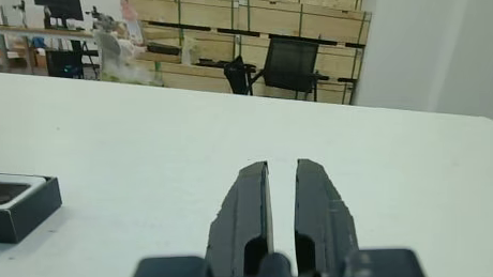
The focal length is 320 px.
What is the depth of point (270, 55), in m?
2.633
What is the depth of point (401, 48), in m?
2.643
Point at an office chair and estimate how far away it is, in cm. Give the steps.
Location: (289, 70)
Edge pixels: (286, 89), (300, 39)
Apparent span = √((300 - 286)² + (89 - 39)²) = 52 px
Real span ≈ 40.9 cm
Distance = focal length · real span / apparent span = 320 · 40.9 / 52 = 251.7 cm
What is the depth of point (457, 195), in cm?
31.0
